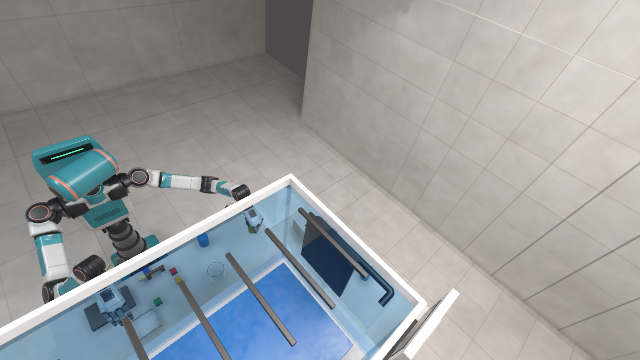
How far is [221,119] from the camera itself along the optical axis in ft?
11.897

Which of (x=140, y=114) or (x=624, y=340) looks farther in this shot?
(x=140, y=114)

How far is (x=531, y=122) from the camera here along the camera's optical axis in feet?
6.176

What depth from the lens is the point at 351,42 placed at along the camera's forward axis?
265.8 cm

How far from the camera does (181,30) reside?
3876 mm

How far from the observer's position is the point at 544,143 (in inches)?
74.01

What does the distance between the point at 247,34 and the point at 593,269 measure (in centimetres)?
493.1

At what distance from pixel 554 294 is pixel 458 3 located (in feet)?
7.520

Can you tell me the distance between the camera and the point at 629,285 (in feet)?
6.149

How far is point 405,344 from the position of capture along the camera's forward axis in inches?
40.69

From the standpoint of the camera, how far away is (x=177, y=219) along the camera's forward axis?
8.517 ft

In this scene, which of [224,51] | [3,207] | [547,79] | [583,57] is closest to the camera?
[583,57]

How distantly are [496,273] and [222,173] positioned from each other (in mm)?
2791

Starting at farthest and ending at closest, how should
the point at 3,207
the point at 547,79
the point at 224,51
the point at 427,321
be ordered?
the point at 224,51 → the point at 3,207 → the point at 547,79 → the point at 427,321

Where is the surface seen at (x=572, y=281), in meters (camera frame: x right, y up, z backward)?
(1.859, -0.747, -2.129)

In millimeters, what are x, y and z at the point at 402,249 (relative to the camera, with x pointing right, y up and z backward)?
(772, -650, -2705)

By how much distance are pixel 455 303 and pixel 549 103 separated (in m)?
1.660

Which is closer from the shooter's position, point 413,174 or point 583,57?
point 583,57

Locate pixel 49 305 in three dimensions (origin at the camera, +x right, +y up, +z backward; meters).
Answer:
(-0.539, -0.250, -0.576)

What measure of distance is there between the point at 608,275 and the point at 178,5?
501.0 centimetres

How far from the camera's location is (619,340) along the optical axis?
2.066 metres

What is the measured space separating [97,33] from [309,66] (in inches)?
96.59

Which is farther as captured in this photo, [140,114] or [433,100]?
[140,114]
